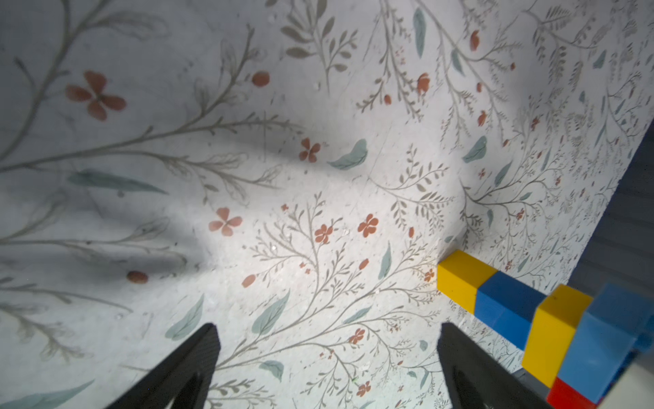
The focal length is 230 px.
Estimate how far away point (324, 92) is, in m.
0.118
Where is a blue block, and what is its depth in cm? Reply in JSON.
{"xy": [507, 300], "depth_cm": 17.9}
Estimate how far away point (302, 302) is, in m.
0.153
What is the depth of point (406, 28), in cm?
13.0
